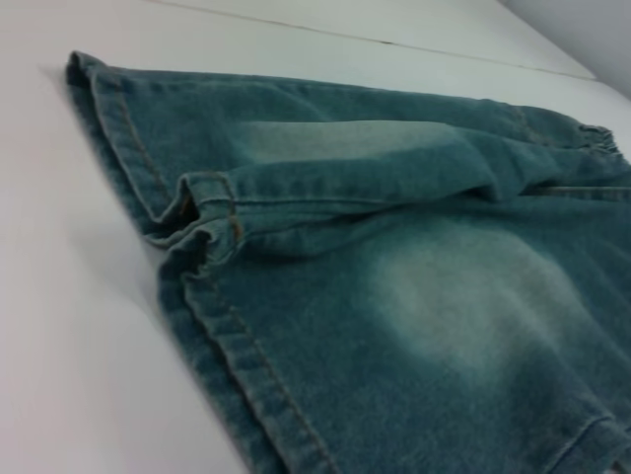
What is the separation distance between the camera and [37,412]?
19.0 centimetres

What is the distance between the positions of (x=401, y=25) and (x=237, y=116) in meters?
0.391

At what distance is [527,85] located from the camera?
713mm

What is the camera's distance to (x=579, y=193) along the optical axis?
1.495 ft

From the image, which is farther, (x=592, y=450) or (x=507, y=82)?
(x=507, y=82)

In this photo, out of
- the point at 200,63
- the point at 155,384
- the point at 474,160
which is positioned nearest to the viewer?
the point at 155,384

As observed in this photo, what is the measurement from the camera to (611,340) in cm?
34.5

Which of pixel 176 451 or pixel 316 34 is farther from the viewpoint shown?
pixel 316 34

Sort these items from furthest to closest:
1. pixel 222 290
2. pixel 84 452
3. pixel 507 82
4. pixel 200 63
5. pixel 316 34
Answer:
pixel 507 82, pixel 316 34, pixel 200 63, pixel 222 290, pixel 84 452

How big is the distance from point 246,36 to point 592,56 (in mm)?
697

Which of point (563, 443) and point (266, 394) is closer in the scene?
point (266, 394)

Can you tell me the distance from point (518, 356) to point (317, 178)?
13.7cm

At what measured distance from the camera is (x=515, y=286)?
35.0 cm

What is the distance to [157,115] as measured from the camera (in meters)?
0.339

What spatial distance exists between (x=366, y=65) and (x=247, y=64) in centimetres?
14.1

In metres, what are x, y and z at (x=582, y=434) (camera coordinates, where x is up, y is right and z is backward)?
(-0.085, 0.120, -0.267)

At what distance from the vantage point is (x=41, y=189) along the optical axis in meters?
0.263

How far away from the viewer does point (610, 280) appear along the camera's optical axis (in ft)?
1.308

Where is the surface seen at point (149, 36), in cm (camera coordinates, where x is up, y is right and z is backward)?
(14.0, -10.9, -41.4)

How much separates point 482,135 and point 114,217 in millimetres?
252

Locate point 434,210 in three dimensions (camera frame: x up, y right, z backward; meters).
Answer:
(0.018, 0.076, -0.365)

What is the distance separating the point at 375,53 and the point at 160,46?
24.0 centimetres

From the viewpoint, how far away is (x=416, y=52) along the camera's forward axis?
0.634 m
